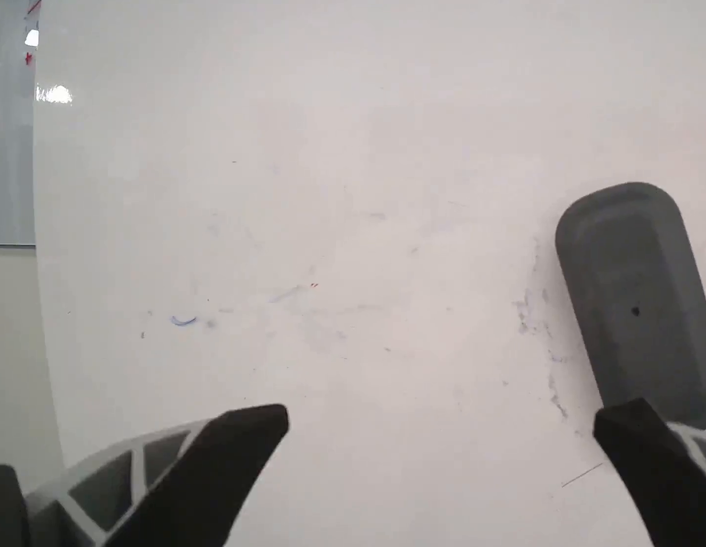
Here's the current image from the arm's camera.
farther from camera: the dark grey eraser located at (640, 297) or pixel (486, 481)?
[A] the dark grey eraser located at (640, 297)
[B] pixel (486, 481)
[B] pixel (486, 481)
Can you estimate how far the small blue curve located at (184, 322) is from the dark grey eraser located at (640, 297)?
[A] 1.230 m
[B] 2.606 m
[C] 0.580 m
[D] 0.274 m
[D] 0.274 m
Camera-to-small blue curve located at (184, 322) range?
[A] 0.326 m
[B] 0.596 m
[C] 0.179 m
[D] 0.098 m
[A] 0.326 m
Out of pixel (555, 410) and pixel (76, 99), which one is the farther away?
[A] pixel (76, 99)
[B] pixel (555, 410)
[A] pixel (76, 99)
